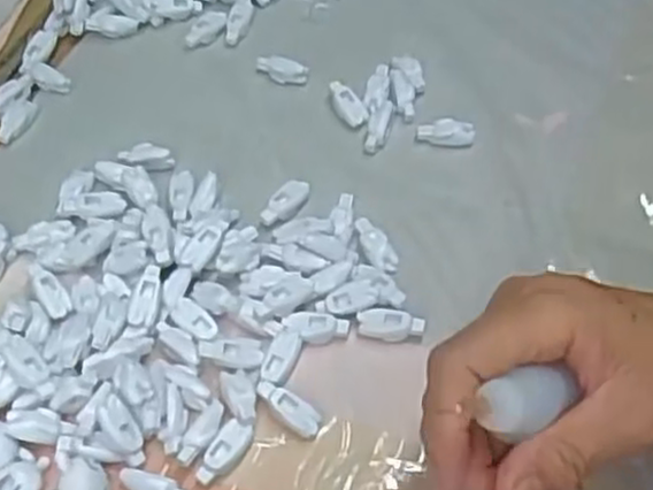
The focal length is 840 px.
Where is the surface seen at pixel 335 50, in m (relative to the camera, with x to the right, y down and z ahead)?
(0.005, -0.107, 0.461)

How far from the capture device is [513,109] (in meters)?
0.440

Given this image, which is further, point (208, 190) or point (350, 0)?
point (350, 0)

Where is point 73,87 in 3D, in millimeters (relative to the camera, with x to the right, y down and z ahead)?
(-138, -85, 452)

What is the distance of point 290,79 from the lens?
0.453 metres

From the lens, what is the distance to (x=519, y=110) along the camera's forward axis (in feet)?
1.444

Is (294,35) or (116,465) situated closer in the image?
(116,465)

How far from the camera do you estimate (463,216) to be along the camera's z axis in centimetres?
40.8

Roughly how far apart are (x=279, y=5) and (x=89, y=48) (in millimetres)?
113

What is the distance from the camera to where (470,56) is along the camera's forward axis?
1.495ft

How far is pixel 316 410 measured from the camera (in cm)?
35.0

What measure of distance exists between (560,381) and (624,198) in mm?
162

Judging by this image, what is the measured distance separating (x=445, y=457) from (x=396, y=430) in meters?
0.075

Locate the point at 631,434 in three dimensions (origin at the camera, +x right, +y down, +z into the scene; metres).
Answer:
(0.097, 0.060, 0.271)

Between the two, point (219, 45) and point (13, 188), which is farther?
point (219, 45)

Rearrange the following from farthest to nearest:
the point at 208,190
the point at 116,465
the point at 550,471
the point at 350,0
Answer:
1. the point at 350,0
2. the point at 208,190
3. the point at 116,465
4. the point at 550,471

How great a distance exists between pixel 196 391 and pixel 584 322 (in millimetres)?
162

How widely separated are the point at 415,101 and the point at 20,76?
0.710 feet

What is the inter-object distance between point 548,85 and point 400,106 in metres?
0.082

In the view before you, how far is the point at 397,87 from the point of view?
443 mm

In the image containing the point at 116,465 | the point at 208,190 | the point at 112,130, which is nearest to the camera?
the point at 116,465

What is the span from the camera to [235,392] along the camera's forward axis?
34.9 cm

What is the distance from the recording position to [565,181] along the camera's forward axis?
417 mm
